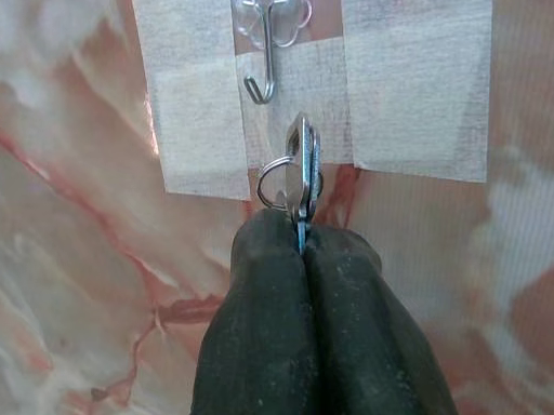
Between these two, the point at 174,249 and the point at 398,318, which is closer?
the point at 398,318

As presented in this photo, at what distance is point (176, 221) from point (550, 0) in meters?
0.125

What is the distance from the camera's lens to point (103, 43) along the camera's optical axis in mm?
143

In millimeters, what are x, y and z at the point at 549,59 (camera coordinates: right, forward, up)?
(61, 99, 33)

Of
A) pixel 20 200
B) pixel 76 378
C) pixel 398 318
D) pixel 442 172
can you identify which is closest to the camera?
pixel 398 318

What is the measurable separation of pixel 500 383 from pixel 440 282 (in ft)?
0.123

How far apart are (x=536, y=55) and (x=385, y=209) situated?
0.051 meters

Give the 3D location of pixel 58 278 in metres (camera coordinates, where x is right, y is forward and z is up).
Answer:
(-0.103, 0.203, -0.033)

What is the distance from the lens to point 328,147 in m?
0.125

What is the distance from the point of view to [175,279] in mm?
172

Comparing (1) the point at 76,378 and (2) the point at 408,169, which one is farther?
(1) the point at 76,378

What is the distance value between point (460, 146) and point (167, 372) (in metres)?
0.158

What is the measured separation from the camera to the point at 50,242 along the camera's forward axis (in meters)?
0.196

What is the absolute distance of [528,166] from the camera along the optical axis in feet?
0.355

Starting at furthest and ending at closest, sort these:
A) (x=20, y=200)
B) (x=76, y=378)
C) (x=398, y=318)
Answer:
(x=76, y=378) → (x=20, y=200) → (x=398, y=318)

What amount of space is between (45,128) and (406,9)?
0.138 m

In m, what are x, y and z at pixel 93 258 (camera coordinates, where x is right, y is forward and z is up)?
(-0.080, 0.188, -0.022)

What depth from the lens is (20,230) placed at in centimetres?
20.1

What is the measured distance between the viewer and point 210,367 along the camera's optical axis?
61 mm

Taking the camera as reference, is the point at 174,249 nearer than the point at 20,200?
Yes

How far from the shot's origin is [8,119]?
6.93 inches

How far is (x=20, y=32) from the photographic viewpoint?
156 millimetres

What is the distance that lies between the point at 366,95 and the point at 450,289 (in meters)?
0.061
